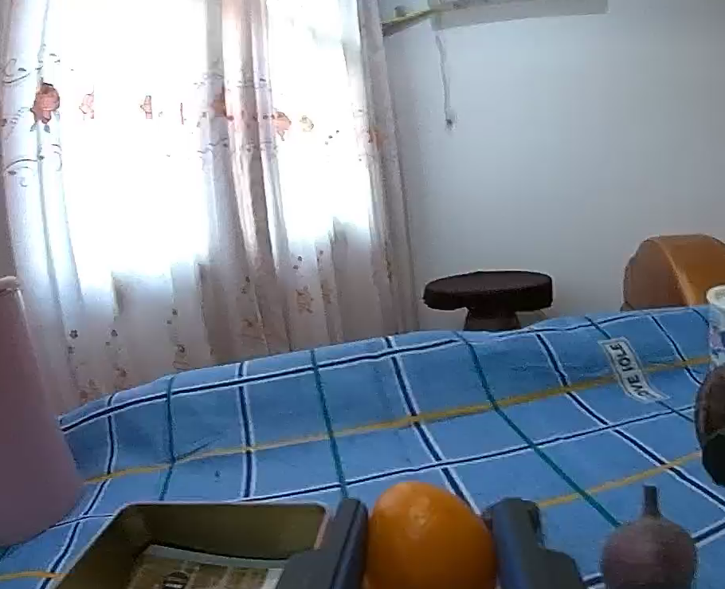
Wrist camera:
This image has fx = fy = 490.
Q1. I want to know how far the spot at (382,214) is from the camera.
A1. The image puts the spot at (382,214) at a depth of 2.44 metres.

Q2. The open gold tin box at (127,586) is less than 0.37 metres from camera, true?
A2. Yes.

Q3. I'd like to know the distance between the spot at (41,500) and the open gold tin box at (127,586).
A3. From the spot at (41,500) to the open gold tin box at (127,586) it is 0.16 metres.

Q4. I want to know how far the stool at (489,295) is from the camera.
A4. From the viewpoint of this photo, the stool at (489,295) is 2.11 metres away.

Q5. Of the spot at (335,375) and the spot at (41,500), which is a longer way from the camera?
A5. Measured from the camera, the farther of the spot at (335,375) and the spot at (41,500) is the spot at (335,375).

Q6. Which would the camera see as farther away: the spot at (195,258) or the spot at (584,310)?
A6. Between the spot at (195,258) and the spot at (584,310), the greater distance from the camera belongs to the spot at (584,310).

